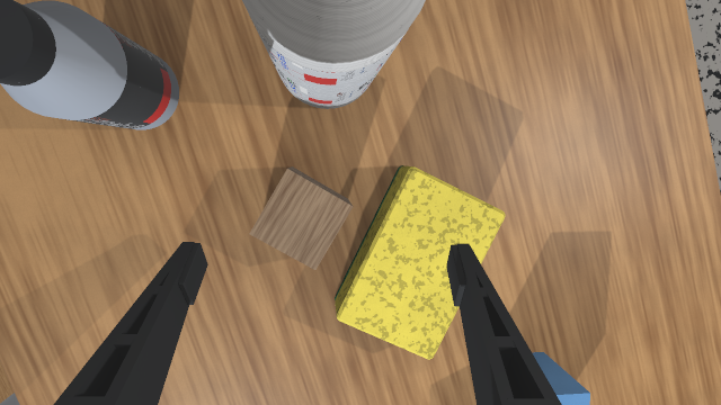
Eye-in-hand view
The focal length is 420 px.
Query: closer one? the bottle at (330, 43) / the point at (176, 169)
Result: The bottle at (330, 43).
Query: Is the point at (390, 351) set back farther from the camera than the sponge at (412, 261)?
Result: Yes.
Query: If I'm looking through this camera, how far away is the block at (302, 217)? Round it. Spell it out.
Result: Twenty-four centimetres.
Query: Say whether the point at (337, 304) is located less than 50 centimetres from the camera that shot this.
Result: Yes.
